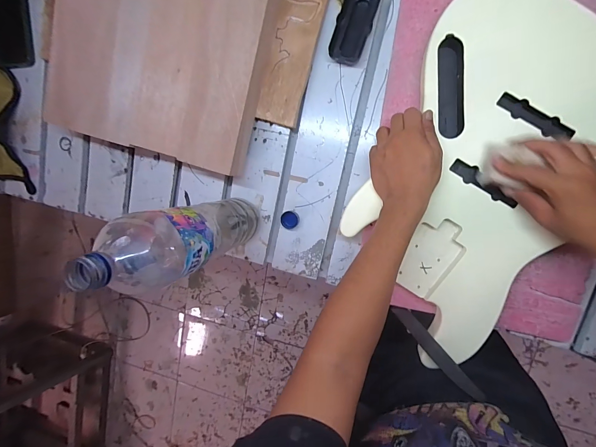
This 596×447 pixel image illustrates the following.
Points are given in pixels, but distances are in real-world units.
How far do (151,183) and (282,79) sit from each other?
12.71 inches

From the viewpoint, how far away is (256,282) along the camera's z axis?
1.45 m

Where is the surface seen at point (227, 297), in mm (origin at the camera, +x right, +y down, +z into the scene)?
(-344, 365, 1494)

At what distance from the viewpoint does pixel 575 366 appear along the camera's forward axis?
1.16 metres

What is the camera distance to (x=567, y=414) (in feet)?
3.90

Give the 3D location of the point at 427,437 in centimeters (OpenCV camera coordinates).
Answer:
(13.2, 21.5, 29.9)

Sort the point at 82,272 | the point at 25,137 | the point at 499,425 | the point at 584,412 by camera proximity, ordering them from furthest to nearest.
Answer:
the point at 584,412, the point at 25,137, the point at 499,425, the point at 82,272

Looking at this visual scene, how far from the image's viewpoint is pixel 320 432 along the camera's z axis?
10.31 inches

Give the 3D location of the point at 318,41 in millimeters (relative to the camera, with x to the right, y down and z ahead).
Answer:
(34, -293, 471)

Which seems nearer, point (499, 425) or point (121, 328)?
point (499, 425)

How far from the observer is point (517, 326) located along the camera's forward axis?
459 mm

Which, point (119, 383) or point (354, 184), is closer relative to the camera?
point (354, 184)

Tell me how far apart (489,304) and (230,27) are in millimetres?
562

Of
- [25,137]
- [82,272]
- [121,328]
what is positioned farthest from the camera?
[121,328]

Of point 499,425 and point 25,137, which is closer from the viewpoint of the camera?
point 499,425

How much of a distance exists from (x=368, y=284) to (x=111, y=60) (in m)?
0.52

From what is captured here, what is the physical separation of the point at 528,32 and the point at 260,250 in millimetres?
509

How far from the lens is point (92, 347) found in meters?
1.68

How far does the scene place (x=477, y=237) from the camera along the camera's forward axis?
0.42 metres

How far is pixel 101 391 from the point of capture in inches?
66.95

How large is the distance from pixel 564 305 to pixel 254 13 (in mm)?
631

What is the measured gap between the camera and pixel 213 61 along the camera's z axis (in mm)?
453

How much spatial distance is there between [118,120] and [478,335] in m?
0.66
